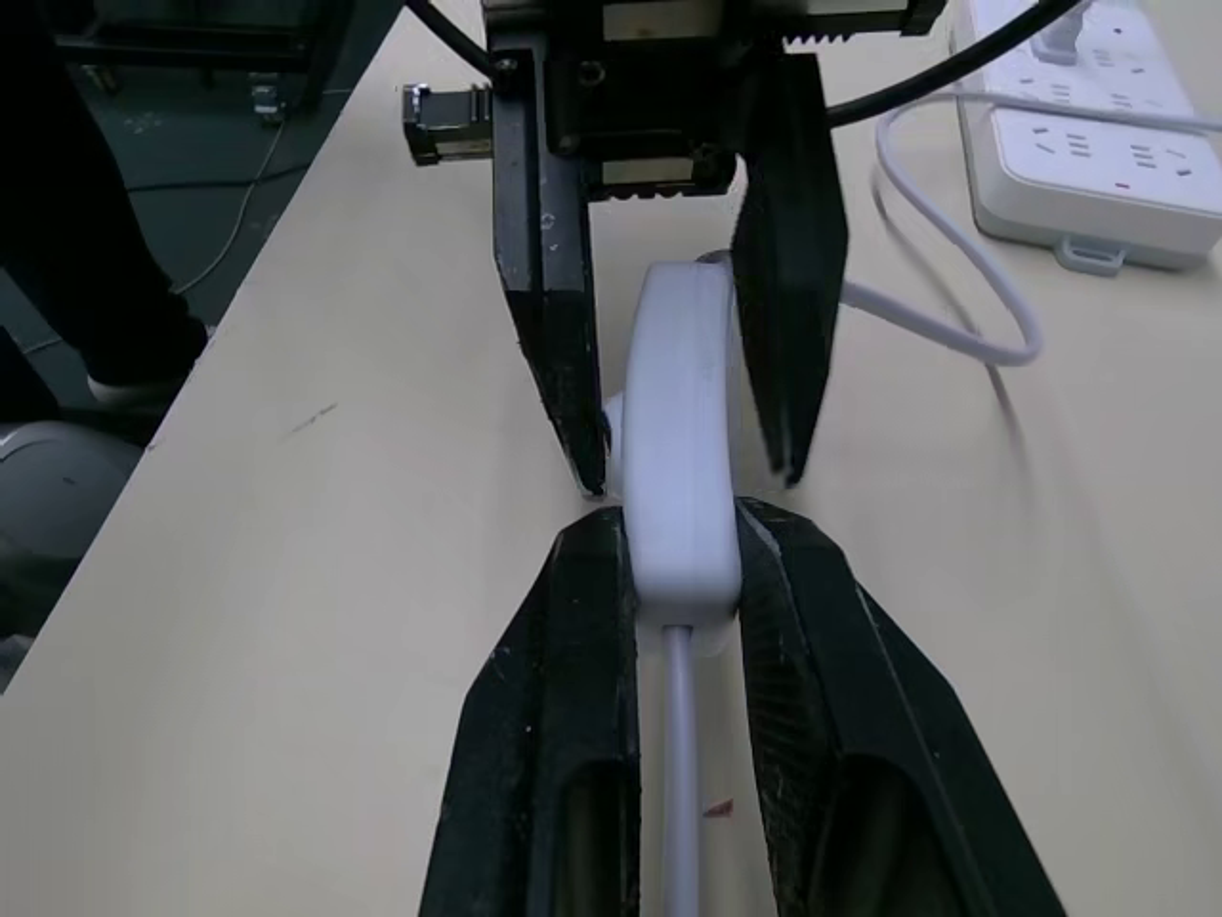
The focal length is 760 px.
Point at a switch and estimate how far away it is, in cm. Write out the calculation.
Location: (676, 461)
Edges: (619, 459), (728, 457)
Size in pixels = sqrt((728 - 619)**2 + (459 - 457)**2) = 109 px
True size ~ 1.3 cm
Distance = focal length * true size / size in pixels = 760 * 1.3 / 109 = 9.1 cm
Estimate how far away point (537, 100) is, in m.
0.129
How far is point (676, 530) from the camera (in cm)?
8.5
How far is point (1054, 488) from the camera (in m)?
0.228
